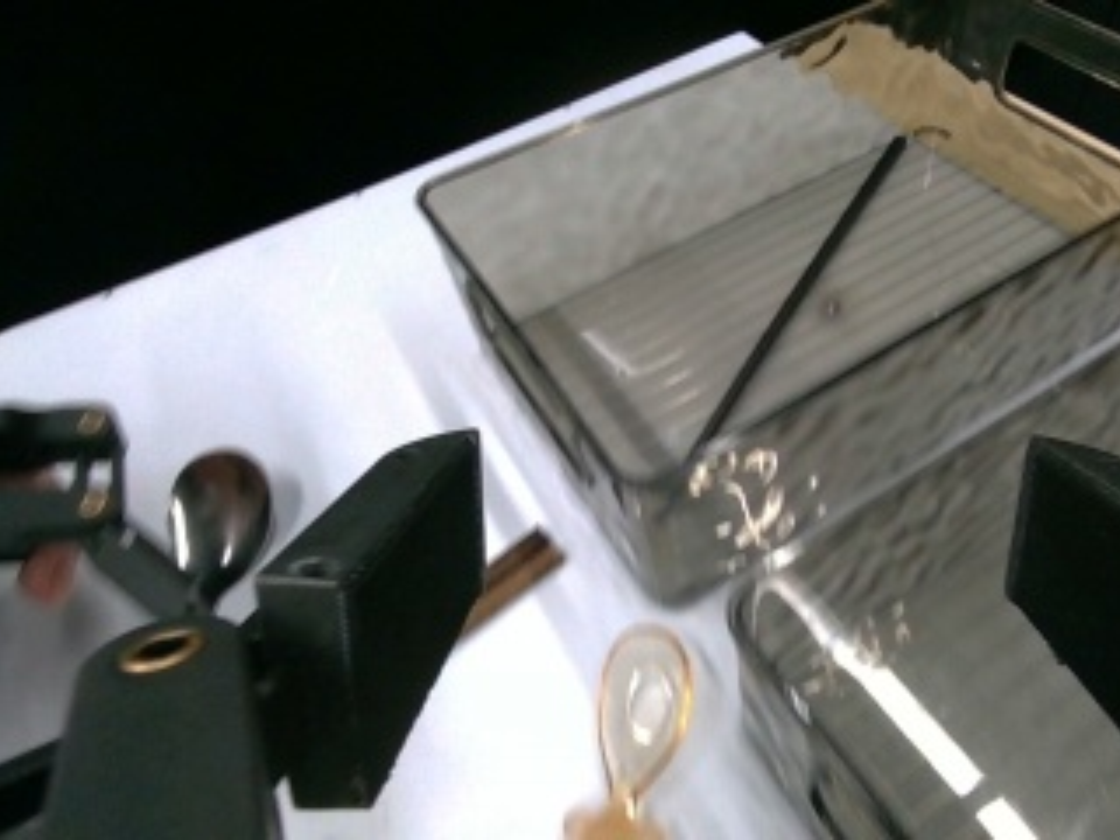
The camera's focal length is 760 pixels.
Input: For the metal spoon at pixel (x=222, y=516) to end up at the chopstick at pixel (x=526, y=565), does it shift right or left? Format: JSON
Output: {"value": "right"}
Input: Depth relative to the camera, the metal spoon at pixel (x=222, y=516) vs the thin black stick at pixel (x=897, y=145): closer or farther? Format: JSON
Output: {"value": "closer"}
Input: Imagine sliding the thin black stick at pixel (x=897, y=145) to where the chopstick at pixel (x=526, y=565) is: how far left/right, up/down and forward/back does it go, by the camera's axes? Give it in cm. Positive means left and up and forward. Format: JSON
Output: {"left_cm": 16.1, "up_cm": -18.5, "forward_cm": -12.4}
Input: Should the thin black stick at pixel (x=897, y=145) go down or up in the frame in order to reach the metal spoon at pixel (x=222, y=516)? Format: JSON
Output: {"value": "down"}
